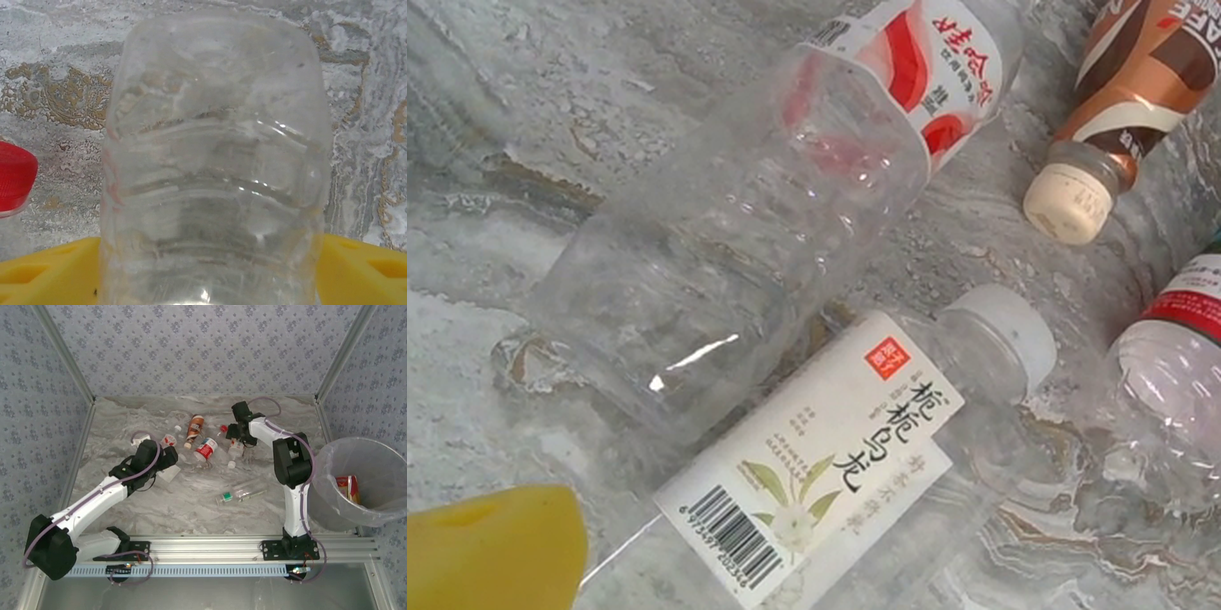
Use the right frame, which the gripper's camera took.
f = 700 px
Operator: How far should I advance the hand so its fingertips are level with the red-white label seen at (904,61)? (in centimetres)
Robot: 14.9 centimetres
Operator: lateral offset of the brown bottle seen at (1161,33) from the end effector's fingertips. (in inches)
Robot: 3.6 inches to the right
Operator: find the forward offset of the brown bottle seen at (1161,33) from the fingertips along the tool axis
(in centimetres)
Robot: 22.1 centimetres
